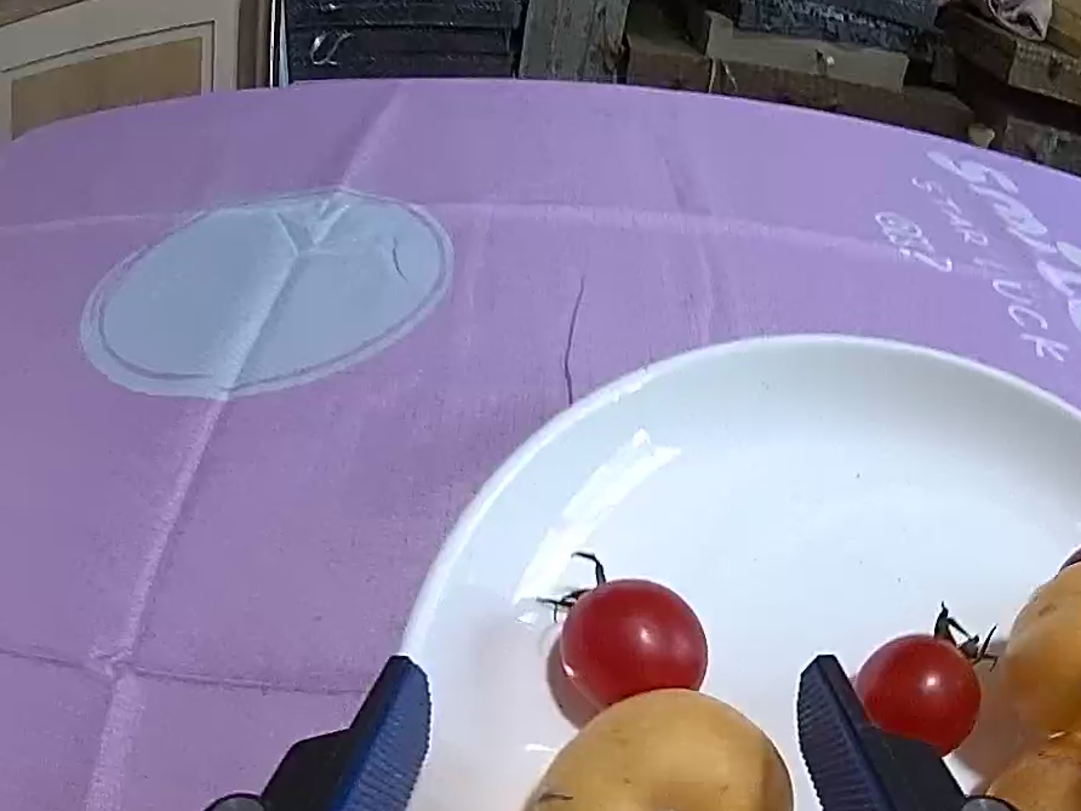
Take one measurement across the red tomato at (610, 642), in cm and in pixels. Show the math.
Actual size ≈ 3.0 cm
Edges: (560, 652), (701, 625)
Size in pixels = sqrt((701 - 560)^2 + (652 - 625)^2) = 144 px
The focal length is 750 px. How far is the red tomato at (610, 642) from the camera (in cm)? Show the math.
Distance = focal length * actual size / size in pixels = 750 * 3.0 / 144 = 15.6 cm
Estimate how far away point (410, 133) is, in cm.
39.3
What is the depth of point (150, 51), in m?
0.834
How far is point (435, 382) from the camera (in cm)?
24.8
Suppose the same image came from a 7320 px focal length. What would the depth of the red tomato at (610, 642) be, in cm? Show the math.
Distance = focal length * actual size / size in pixels = 7320 * 3.0 / 144 = 152.5 cm
